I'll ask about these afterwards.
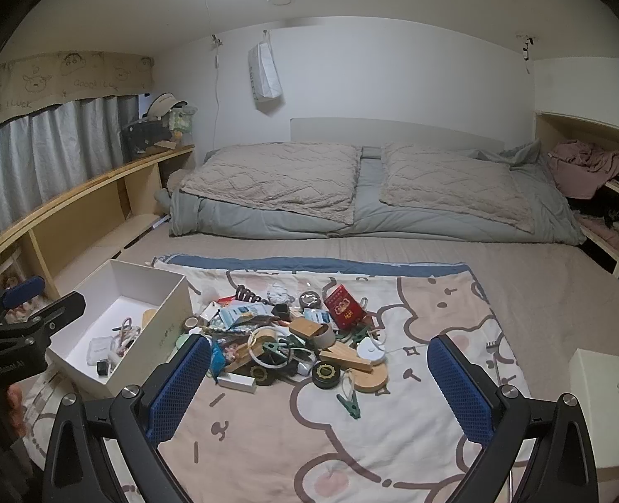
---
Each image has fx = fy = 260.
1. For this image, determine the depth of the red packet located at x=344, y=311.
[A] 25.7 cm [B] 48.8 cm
B
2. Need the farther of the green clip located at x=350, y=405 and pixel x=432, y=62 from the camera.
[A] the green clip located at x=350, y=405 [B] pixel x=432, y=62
B
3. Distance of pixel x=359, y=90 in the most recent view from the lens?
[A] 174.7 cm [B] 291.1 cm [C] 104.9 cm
C
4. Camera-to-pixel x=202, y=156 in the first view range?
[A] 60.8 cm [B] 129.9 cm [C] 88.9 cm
B
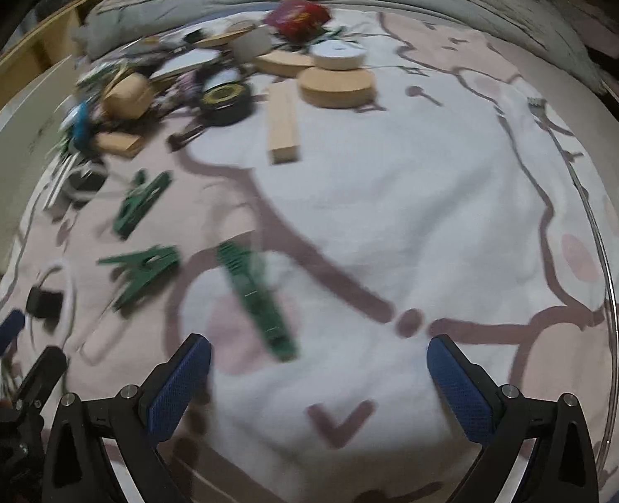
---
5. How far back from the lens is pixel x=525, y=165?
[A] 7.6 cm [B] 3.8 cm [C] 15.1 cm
C
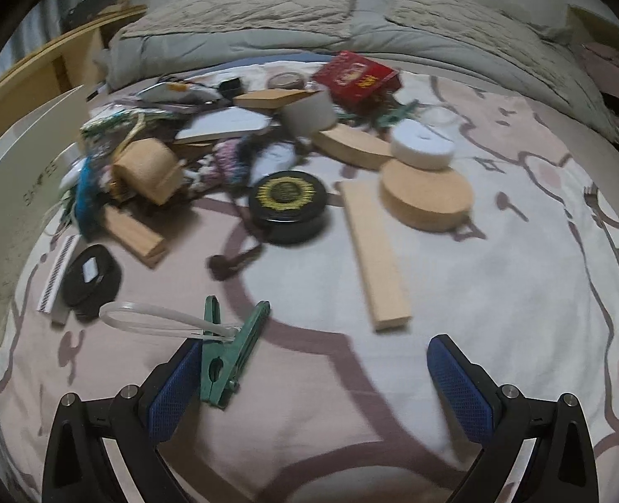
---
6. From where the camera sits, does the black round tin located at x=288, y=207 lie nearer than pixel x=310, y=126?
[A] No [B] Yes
B
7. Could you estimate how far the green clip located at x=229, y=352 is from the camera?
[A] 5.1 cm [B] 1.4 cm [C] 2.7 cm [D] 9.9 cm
D
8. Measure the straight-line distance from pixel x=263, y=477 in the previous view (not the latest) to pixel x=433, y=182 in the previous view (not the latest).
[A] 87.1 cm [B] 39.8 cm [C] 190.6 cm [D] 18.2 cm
D
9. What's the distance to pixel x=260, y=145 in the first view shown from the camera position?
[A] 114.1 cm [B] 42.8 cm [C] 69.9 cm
A
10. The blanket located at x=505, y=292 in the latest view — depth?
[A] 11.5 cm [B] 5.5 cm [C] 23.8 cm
A
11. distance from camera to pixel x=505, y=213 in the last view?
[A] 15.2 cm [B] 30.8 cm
A
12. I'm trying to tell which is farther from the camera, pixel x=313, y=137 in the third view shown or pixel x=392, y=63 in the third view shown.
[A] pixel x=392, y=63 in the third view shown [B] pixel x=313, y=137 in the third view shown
A
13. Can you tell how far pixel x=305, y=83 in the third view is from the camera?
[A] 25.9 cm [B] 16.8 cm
A
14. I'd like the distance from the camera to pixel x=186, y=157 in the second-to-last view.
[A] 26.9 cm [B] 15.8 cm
B
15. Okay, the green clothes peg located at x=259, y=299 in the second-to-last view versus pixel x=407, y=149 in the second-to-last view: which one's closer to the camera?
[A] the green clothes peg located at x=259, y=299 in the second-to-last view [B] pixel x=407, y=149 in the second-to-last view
A
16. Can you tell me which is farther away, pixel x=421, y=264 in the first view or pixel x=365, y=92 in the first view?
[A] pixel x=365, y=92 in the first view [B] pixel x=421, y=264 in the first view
A
